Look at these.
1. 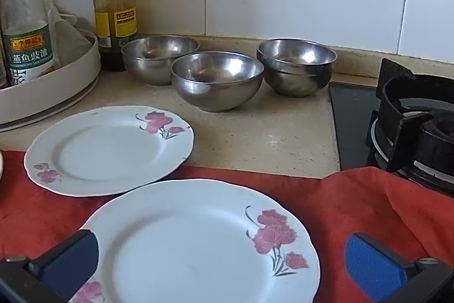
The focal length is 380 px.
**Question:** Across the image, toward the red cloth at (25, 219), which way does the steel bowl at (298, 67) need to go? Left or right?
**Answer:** left

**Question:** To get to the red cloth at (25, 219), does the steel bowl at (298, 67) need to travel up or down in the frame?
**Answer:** down

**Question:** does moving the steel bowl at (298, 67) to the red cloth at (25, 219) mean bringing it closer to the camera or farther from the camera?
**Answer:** closer

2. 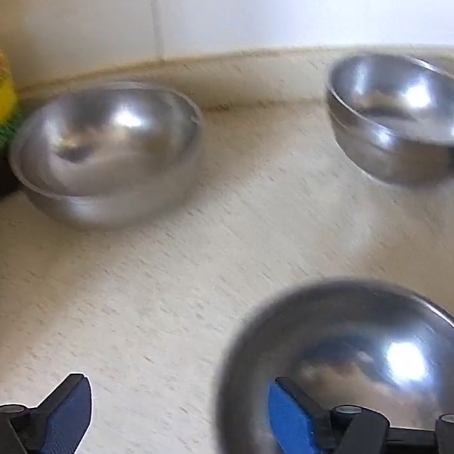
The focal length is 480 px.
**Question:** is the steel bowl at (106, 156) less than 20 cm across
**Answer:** yes

